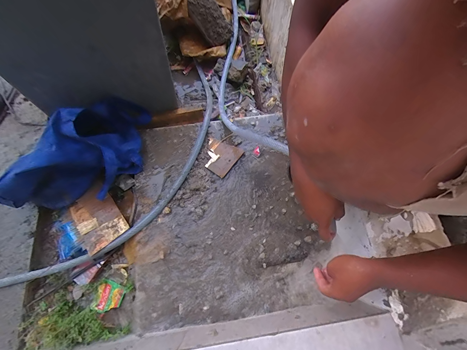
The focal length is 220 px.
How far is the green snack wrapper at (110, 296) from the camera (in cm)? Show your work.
Edges: (114, 281), (100, 313)
Physical span: about 9.0 cm
Span in pixels = sqrt((114 - 100)^2 + (313 - 281)^2) = 35 px
Distance from the camera = focal length * physical span / span in pixels = 220 * 9.0 / 35 = 56.6 cm
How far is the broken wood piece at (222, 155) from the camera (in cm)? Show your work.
Edges: (208, 138), (244, 152)
Physical span: about 11.0 cm
Span in pixels = sqrt((244 - 208)^2 + (152 - 138)^2) = 39 px
Distance from the camera = focal length * physical span / span in pixels = 220 * 11.0 / 39 = 62.1 cm
